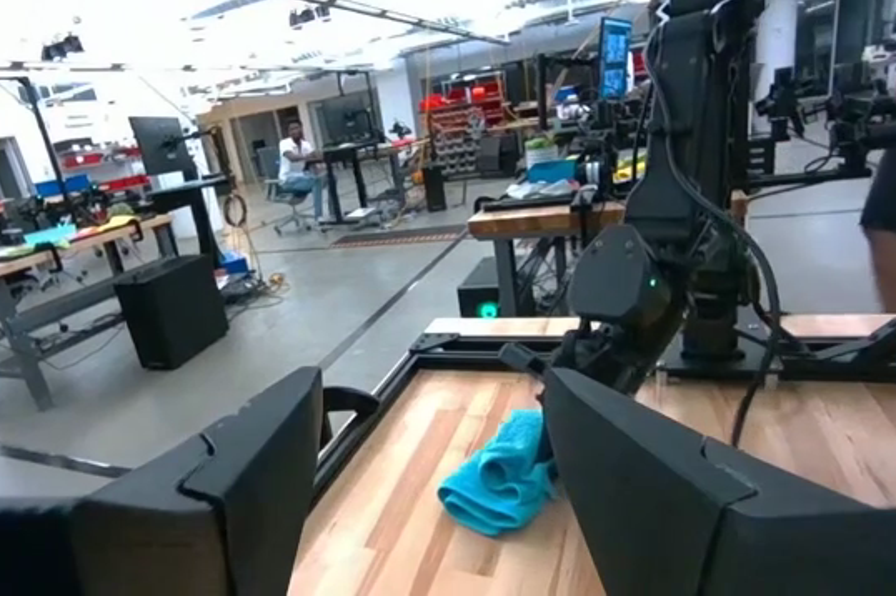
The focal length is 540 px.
According to the wrist camera, the teal towel seen at (500, 473) sits relative to the claw's center line at 9.7 inches down.
With respect to the fingers, the teal towel seen at (500, 473) is located on the right.
Judging by eye, the teal towel seen at (500, 473) is 18.5 inches from the camera.
